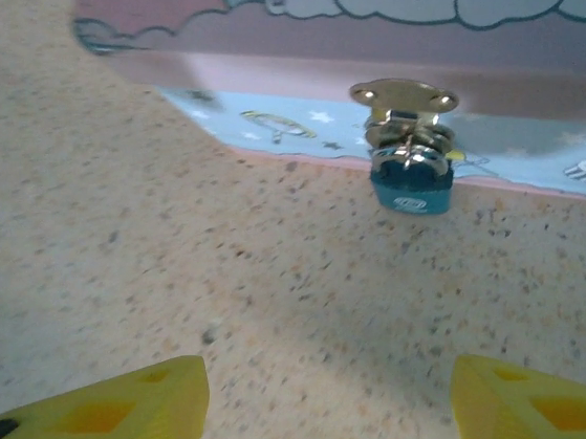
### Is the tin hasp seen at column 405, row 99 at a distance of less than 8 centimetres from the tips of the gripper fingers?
yes

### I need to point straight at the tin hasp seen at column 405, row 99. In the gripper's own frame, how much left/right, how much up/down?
1.6 centimetres right / 5.8 centimetres up

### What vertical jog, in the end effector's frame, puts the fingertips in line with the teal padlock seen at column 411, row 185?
2.9 centimetres up

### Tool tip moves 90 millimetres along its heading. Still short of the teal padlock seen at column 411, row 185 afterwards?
no

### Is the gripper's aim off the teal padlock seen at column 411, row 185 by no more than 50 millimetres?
yes

